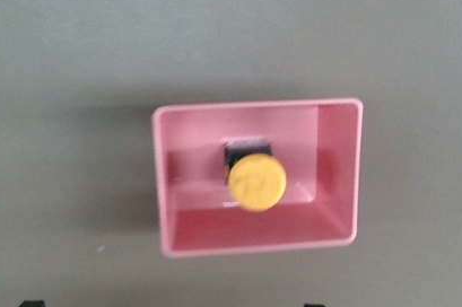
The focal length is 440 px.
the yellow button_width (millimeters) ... 37
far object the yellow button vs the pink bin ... pink bin
